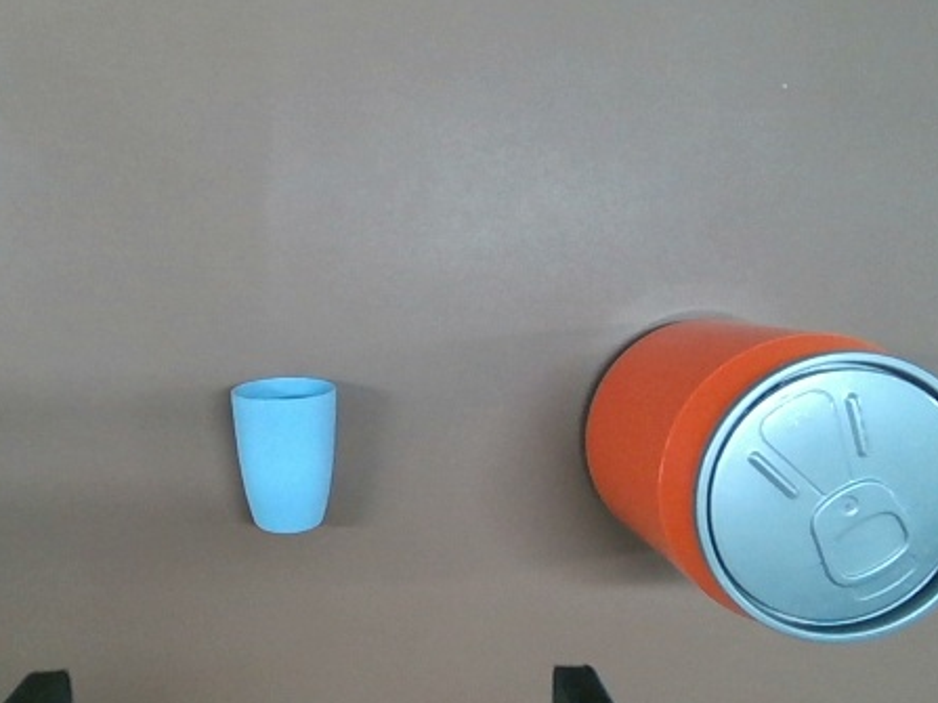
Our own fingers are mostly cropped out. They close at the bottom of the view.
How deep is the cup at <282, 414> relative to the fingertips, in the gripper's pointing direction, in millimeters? The cup at <282, 414>: 421 millimeters.
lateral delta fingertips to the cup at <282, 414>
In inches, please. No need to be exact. It's 2 inches left.
